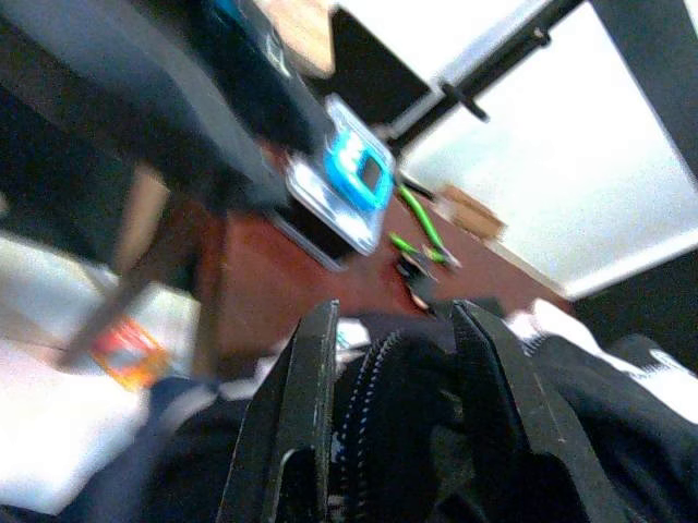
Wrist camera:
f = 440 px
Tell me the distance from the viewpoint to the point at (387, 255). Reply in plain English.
The camera's distance to the point at (387, 255) comes out to 40.9 cm.
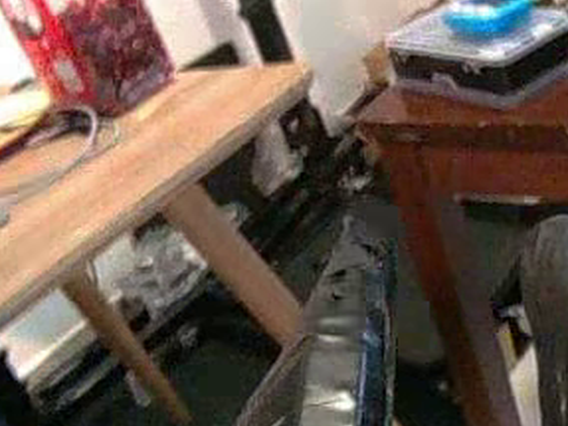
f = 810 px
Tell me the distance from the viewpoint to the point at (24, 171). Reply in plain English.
The camera's distance to the point at (24, 171) comes out to 79.9 cm.
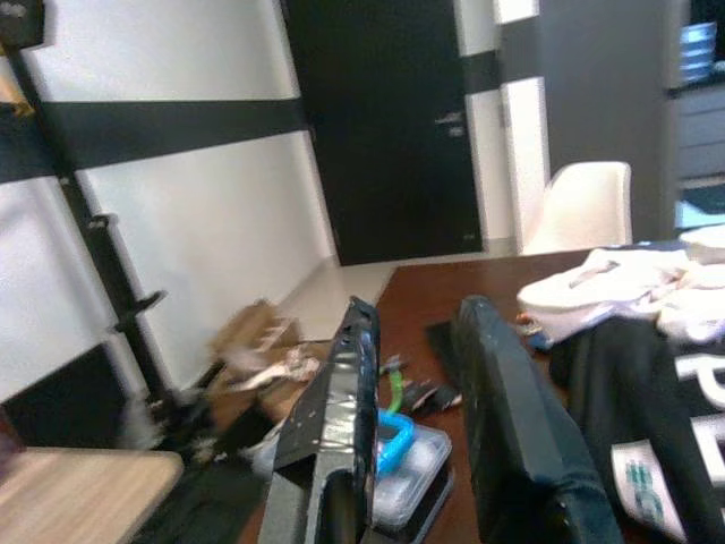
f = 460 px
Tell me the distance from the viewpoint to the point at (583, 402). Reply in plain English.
The camera's distance to the point at (583, 402) comes out to 33.8 cm.
